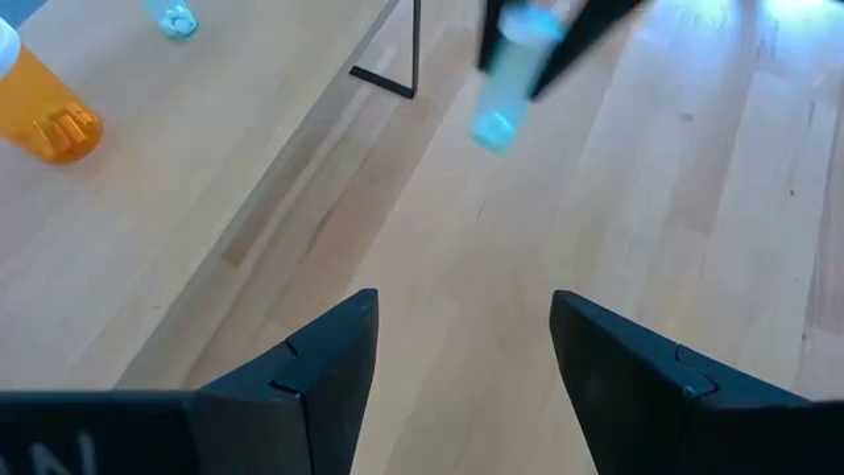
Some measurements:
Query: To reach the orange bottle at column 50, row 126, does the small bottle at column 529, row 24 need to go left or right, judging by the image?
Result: left
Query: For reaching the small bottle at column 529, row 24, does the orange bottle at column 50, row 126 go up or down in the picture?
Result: up
